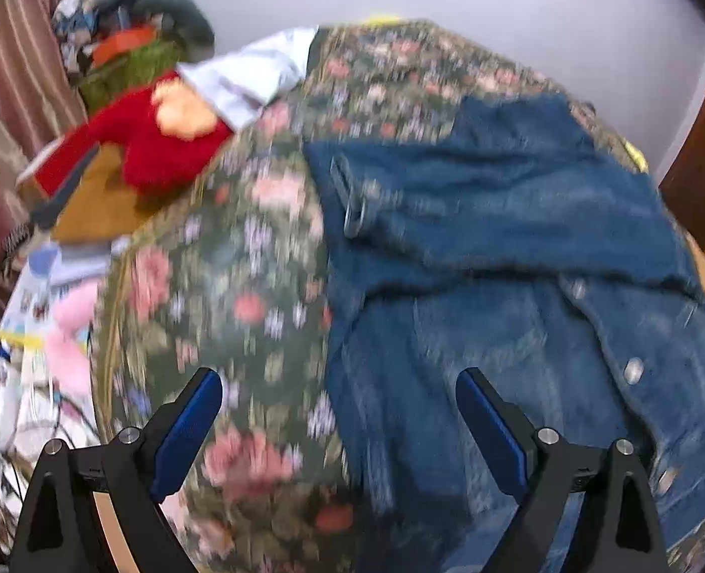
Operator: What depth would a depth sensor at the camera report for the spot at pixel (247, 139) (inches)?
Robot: 13.1 inches
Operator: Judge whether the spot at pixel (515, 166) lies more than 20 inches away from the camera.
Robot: no
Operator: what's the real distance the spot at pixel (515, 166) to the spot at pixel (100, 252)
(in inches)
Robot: 24.1 inches
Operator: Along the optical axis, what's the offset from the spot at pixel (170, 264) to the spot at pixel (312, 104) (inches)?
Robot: 6.1 inches
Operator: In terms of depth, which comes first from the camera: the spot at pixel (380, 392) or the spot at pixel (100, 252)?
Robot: the spot at pixel (380, 392)
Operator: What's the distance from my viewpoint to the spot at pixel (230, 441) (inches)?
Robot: 7.4 inches
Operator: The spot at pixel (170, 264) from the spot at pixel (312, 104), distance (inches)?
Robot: 11.7 inches
